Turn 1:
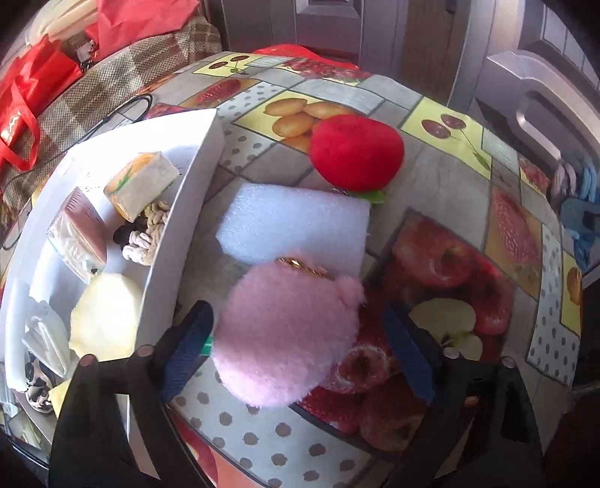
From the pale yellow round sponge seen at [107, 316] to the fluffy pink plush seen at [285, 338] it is 11.3 centimeters.
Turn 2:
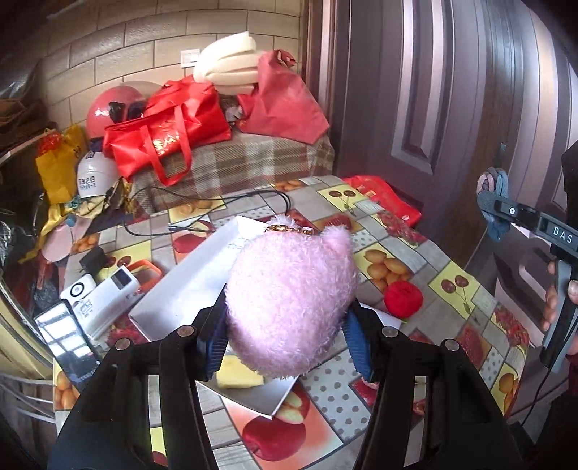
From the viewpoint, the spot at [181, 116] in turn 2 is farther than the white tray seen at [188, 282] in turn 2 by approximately 14.6 centimeters.
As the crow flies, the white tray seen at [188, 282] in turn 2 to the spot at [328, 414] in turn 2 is 31.4 centimeters.
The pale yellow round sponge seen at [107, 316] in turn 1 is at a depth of 10.1 centimeters.
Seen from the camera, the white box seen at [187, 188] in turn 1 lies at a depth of 13.5 centimeters.
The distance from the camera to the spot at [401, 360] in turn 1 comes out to 8.0 centimeters.
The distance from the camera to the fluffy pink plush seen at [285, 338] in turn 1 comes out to 8.7 centimeters.
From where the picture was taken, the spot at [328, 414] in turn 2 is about 21.5 centimeters away.
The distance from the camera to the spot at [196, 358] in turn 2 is 6.8 centimeters.
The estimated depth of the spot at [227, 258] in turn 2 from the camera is 42.3 centimeters.
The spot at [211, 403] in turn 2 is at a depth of 21.7 centimeters.
